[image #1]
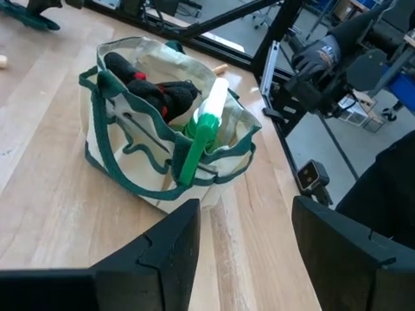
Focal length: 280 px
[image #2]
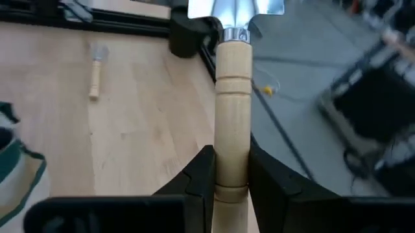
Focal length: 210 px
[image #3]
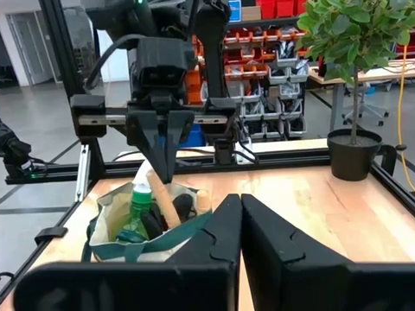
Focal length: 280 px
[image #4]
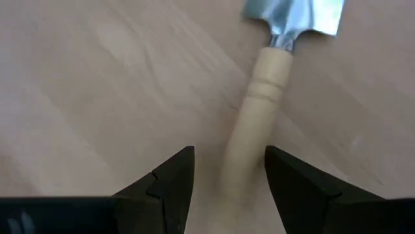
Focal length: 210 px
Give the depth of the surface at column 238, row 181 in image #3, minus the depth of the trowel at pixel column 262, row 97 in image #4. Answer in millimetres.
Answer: 607
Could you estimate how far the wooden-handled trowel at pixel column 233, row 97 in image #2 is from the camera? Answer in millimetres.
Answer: 92
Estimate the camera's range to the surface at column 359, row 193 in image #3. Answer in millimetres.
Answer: 618
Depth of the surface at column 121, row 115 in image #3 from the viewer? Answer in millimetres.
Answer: 315
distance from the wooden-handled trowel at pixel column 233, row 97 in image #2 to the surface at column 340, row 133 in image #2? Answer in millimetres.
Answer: 2512
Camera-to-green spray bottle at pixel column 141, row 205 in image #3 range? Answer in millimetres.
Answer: 391
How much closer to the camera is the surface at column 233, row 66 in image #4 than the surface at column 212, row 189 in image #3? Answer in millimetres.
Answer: 582
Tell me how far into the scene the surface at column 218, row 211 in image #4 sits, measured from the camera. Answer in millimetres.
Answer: 119
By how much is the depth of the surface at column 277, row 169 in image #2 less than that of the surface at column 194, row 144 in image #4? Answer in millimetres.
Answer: 45
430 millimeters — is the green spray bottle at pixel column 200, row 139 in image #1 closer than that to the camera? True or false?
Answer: True
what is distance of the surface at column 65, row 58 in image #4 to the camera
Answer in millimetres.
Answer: 129
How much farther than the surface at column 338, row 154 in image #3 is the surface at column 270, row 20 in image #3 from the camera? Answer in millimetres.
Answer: 1517
